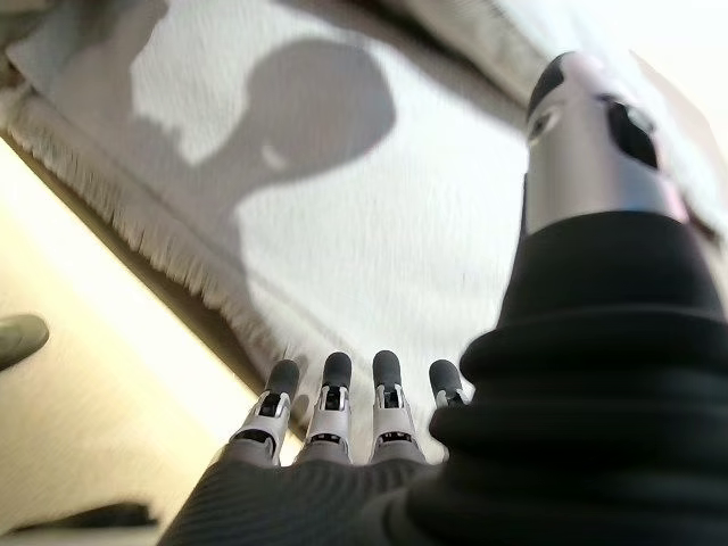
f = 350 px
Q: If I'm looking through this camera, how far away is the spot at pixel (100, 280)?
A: 50 cm
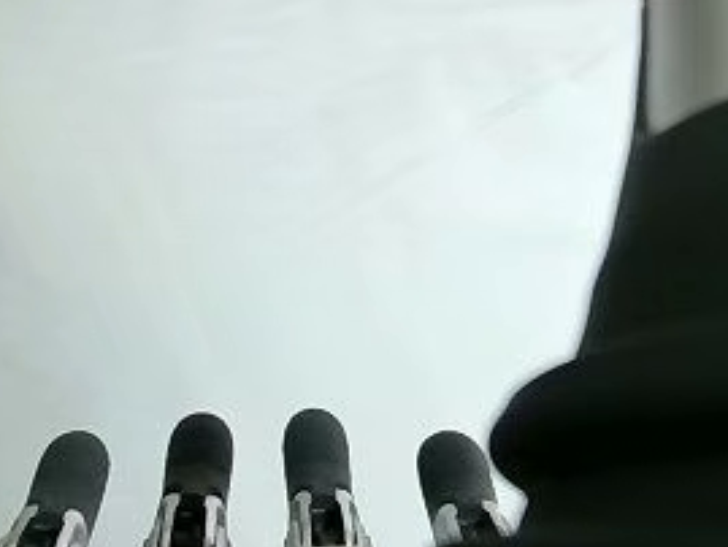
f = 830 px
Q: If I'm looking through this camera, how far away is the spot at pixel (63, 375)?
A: 31 cm
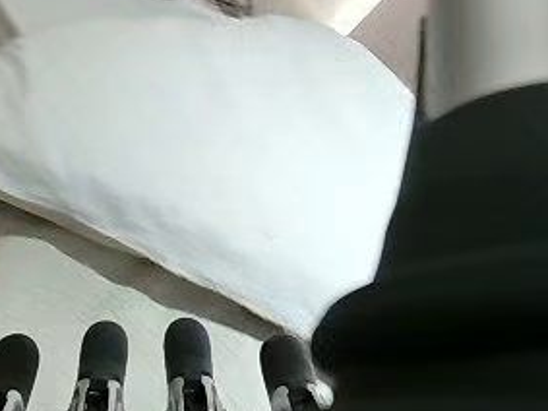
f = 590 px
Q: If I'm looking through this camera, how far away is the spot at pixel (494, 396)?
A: 5 cm
